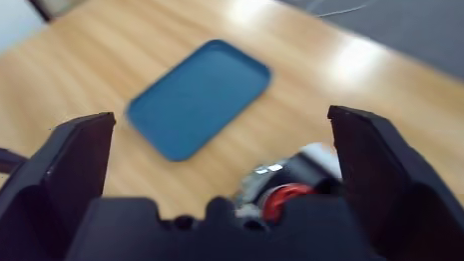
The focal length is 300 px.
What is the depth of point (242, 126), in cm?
47.7
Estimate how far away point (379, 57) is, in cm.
49.9
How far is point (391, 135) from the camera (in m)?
0.087
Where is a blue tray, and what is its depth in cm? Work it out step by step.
Location: (212, 86)
Endpoints: (148, 140), (245, 54)
Size in the image = sqrt((245 - 148)^2 + (140 - 54)^2) = 130 px
Real size ≈ 23.9 cm
Distance = focal length * real size / size in the image = 300 * 23.9 / 130 = 55.2 cm
